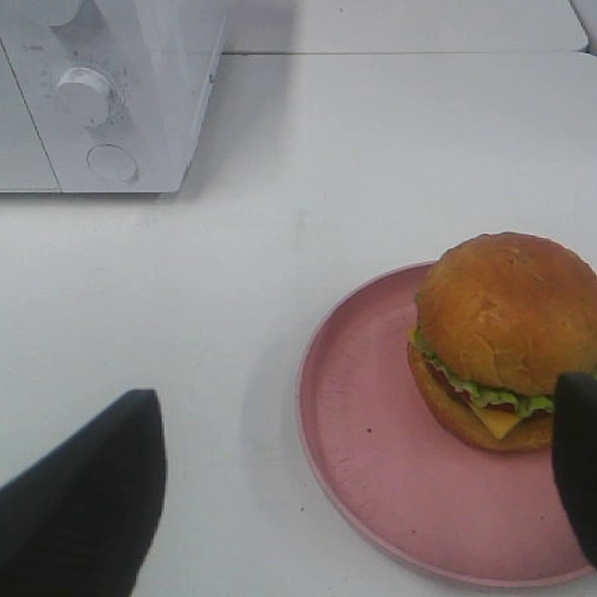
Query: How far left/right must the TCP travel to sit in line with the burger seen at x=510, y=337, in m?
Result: right 0.079 metres
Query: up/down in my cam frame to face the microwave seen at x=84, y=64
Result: up
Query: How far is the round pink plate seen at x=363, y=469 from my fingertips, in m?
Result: 0.272 metres
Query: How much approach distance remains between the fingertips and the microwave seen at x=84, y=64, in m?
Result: 0.363 metres
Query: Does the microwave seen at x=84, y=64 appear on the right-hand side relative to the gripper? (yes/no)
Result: no
